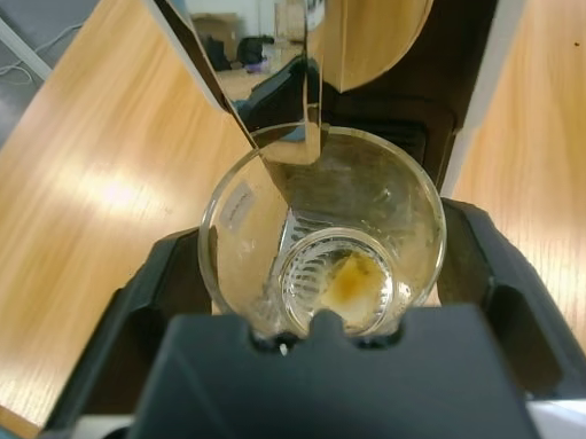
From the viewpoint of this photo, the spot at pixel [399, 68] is 9.5 centimetres away.
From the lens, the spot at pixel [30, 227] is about 30.4 centimetres away.
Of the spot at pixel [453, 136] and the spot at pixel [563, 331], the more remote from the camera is the spot at pixel [453, 136].
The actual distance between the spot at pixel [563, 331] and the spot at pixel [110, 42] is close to 46.0 centimetres.
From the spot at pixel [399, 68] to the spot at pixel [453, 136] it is 3.6 centimetres.
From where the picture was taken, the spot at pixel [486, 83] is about 9.2 centimetres away.
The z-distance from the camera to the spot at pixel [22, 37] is 202.3 centimetres.
